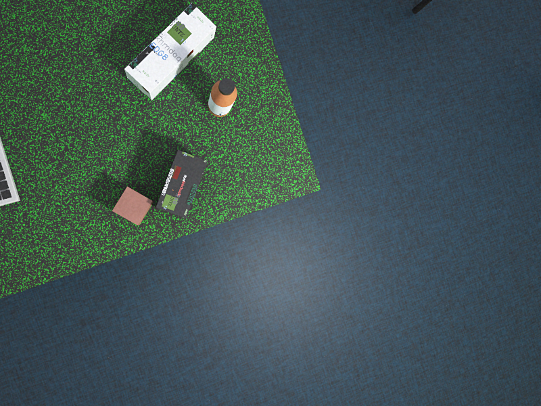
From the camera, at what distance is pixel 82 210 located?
3.231 ft

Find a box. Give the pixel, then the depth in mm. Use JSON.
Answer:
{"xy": [170, 51], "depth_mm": 964}

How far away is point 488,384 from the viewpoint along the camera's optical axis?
2162 millimetres

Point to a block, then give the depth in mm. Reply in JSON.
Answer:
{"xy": [132, 206], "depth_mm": 950}

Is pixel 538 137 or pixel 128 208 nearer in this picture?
pixel 128 208

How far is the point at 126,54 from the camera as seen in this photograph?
1.01 metres

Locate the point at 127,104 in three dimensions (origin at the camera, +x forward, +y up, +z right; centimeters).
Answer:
(100.8, 20.9, -30.4)

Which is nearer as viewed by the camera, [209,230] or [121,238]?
[121,238]

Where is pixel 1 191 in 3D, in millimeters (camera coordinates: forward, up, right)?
(943, 24, -536)

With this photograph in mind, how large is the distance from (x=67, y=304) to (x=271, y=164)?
118.7cm

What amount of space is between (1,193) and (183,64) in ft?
1.47

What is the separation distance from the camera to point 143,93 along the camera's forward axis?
39.82 inches

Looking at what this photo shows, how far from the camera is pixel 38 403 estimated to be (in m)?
1.79

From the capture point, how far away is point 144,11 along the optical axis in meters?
1.02

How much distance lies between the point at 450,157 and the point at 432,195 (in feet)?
0.64

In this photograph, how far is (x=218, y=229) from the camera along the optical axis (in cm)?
194.2

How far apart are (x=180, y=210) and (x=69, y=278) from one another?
1.09 meters

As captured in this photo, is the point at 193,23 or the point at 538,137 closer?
the point at 193,23

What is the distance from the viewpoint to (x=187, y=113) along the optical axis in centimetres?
103.3

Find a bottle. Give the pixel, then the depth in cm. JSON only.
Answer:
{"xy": [222, 97], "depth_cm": 91.4}
